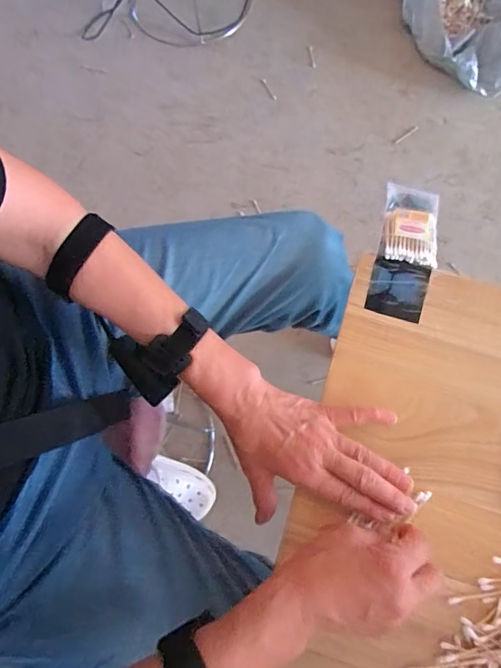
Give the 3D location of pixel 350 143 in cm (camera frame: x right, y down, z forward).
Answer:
(26.0, -49.4, 108.6)

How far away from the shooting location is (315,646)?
0.381 metres

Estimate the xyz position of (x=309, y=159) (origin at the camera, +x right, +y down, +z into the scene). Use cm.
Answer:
(15.9, -45.7, 110.2)

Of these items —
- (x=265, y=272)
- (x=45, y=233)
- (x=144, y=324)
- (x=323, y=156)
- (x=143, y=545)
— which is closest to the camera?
(x=45, y=233)

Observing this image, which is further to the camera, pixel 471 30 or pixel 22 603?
pixel 471 30

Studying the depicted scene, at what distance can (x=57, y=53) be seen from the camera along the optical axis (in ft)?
4.000

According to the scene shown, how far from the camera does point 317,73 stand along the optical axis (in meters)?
1.153

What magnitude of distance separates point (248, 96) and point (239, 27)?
220 millimetres

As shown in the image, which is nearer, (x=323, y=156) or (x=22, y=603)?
(x=22, y=603)

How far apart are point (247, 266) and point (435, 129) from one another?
0.896 metres

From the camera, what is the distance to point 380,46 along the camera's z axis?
3.777 ft

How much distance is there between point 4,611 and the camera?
1.229ft

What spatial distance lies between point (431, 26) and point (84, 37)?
95.2 cm

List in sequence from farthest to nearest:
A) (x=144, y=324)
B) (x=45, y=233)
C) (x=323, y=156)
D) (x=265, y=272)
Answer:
(x=323, y=156) → (x=265, y=272) → (x=144, y=324) → (x=45, y=233)

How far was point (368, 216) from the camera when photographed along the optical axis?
41.04 inches

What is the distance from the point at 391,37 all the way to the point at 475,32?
214 mm

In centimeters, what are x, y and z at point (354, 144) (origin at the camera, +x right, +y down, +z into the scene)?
(27.1, -49.0, 108.4)

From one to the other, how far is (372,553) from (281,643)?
0.090 m

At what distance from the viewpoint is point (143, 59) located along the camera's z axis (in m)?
1.208

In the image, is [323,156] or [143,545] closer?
[143,545]

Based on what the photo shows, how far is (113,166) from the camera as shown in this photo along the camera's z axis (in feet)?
3.664

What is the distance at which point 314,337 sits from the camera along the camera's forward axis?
968 millimetres

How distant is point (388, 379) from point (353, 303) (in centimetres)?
8.8
